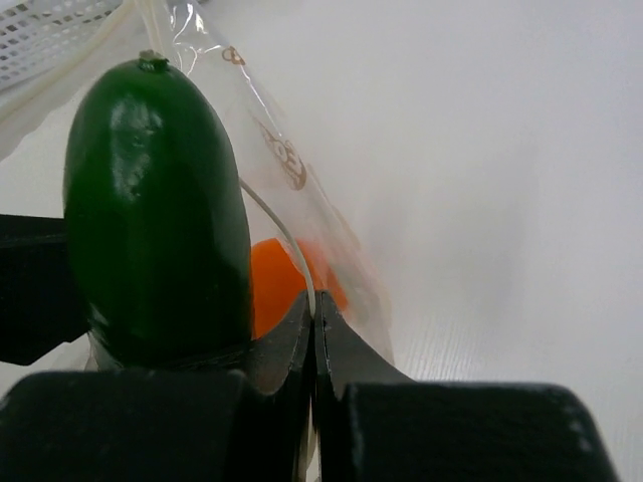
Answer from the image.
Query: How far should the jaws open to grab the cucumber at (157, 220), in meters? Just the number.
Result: 0.041
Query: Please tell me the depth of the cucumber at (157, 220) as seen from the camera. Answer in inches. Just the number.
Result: 3.4
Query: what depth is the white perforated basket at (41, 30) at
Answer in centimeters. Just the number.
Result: 34.8
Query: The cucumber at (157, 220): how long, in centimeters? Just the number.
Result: 7.2
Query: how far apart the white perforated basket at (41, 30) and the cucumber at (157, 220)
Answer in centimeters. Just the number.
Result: 38.6
